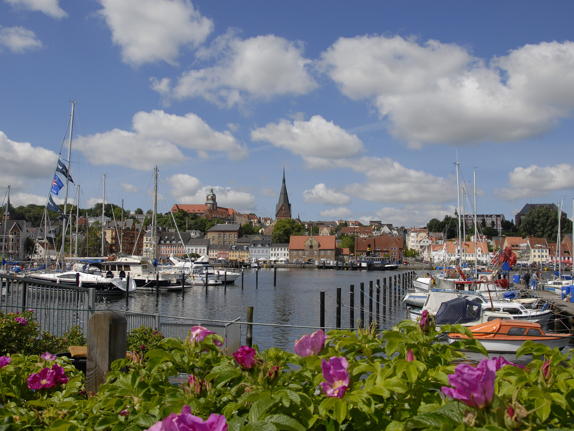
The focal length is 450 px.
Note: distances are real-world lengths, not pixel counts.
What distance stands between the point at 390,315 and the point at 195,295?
2148 centimetres

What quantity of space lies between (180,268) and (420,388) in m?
59.4

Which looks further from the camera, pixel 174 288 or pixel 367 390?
pixel 174 288

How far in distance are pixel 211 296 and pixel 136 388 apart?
4329 centimetres

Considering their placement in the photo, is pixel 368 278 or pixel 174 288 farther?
pixel 368 278

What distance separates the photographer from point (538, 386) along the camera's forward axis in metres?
1.86

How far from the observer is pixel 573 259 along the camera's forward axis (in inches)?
1953

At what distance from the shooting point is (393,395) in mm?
2048

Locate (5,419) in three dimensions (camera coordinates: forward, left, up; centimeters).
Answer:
(217, 135, -98)

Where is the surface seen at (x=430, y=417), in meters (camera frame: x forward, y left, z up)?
(1.50, -0.47, -0.67)

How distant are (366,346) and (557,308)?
1189 inches

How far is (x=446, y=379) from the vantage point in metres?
2.00

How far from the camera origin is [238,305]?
37.9 meters

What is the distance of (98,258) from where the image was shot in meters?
50.3

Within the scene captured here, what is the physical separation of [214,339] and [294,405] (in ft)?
4.28

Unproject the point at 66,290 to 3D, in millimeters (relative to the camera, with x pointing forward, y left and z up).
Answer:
(9765, 4763, -1617)

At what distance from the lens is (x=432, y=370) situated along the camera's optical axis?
2162 millimetres

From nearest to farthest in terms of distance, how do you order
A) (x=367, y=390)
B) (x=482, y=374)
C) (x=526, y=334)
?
1. (x=482, y=374)
2. (x=367, y=390)
3. (x=526, y=334)

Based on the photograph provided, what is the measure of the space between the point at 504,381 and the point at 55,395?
8.08 ft

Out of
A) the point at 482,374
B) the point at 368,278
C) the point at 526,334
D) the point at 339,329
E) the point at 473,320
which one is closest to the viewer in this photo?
the point at 482,374

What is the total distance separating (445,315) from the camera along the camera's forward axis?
63.0ft

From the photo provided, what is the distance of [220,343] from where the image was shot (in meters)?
3.01

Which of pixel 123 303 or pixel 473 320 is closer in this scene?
pixel 473 320
